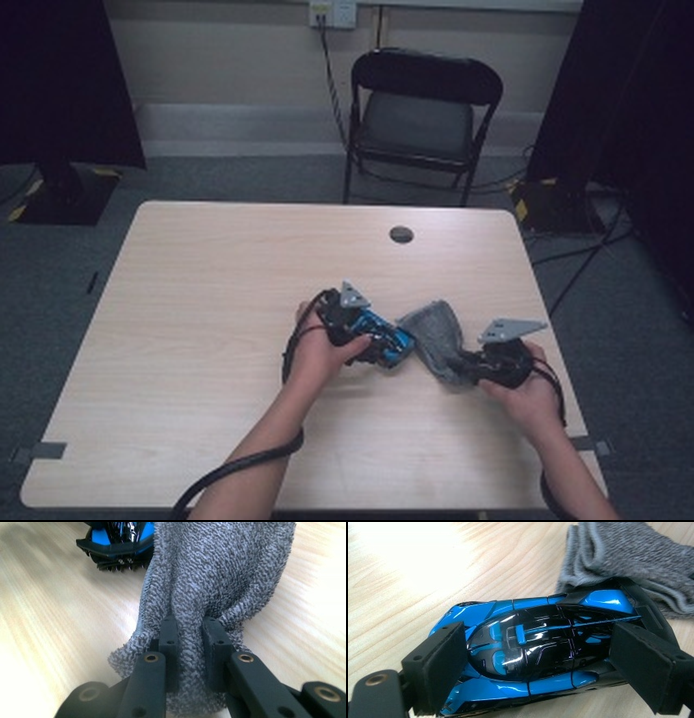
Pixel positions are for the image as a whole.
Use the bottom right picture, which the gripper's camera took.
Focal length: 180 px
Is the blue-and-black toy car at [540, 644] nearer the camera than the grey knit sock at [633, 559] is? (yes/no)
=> yes
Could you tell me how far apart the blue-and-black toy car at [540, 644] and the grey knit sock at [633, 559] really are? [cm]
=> 9.0 centimetres
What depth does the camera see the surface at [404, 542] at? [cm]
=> 18.0 centimetres
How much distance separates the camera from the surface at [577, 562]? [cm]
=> 12.9 centimetres
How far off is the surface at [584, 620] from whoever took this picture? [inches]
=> 4.1 inches
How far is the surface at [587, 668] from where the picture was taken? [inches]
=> 3.8 inches
